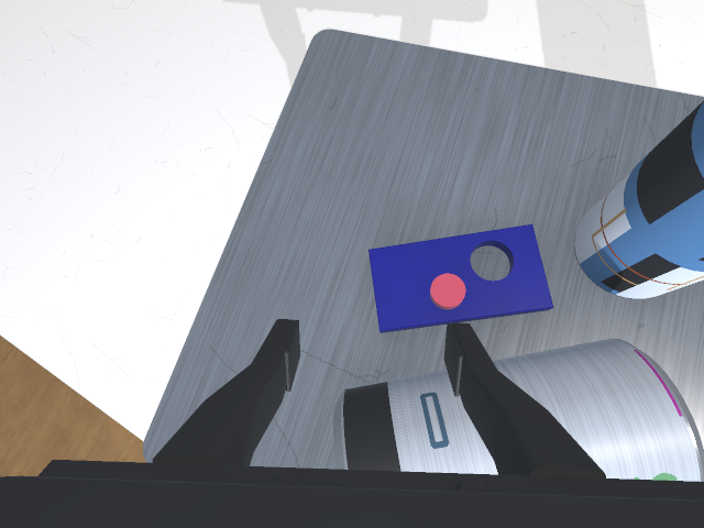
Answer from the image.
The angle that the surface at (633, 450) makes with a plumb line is 83 degrees.
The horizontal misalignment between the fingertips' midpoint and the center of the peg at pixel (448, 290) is 1.7 inches.
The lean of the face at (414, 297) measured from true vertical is 90 degrees.
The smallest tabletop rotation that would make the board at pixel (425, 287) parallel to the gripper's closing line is 8 degrees.
